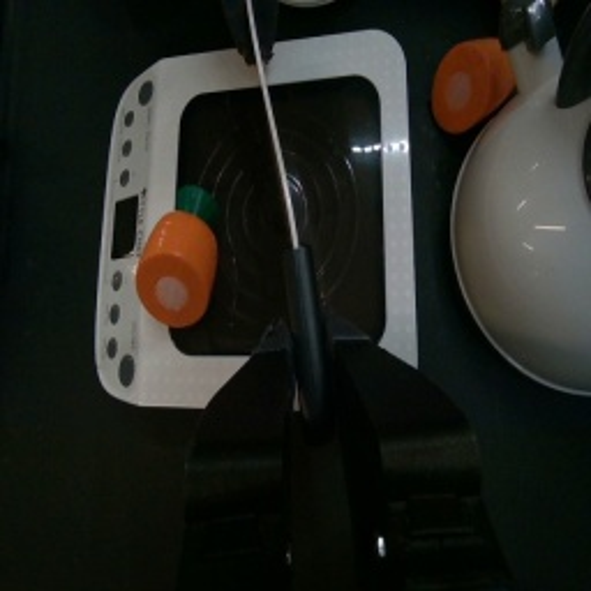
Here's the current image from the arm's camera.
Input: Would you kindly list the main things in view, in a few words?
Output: Knife, black gripper, cooktop, carrot pieces, white kettle-like object
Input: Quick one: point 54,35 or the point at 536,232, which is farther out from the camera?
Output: Point 54,35.
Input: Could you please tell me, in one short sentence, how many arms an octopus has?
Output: An octopus has eight arms.
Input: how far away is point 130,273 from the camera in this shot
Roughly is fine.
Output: 21 centimetres.
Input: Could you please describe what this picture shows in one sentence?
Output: A black gripper holds a dark-handled knife over a white-framed toy cooktop on a dark surface, with orange toy carrot pieces and a rounded white kettle-like object nearby.
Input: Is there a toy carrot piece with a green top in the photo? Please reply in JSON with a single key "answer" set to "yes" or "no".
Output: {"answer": "yes"}
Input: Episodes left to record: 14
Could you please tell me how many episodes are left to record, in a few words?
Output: 14 episodes
